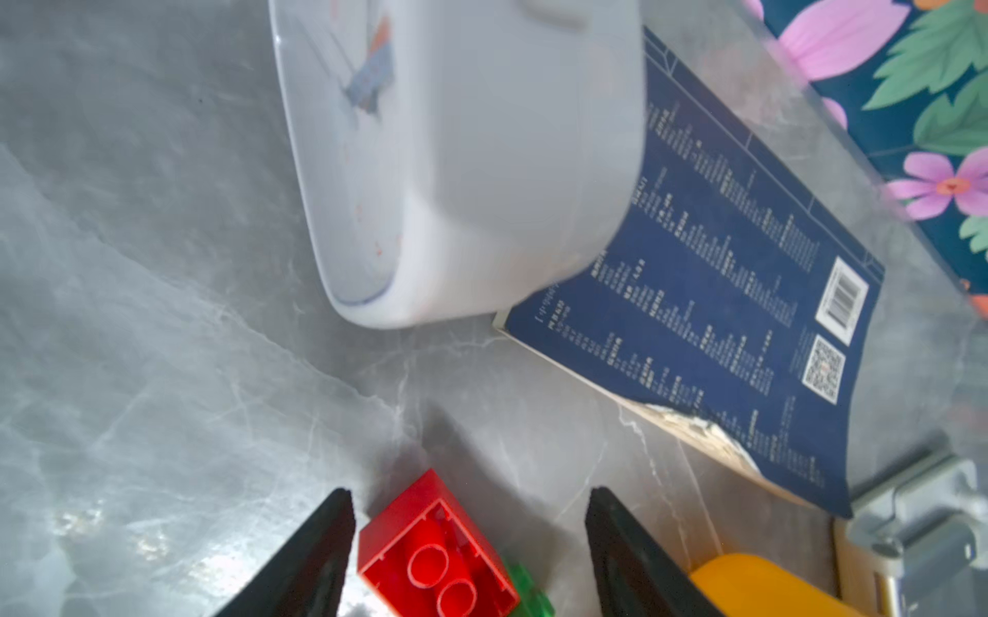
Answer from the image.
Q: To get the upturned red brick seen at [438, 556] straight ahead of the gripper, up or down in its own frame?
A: Go down.
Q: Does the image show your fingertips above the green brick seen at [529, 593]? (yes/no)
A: Yes.
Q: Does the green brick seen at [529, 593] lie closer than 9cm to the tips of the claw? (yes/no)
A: yes
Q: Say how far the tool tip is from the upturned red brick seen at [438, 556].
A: Estimated at 3.3cm.
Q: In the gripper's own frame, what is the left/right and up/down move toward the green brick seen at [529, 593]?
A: Move 2.0cm right and 5.5cm down.
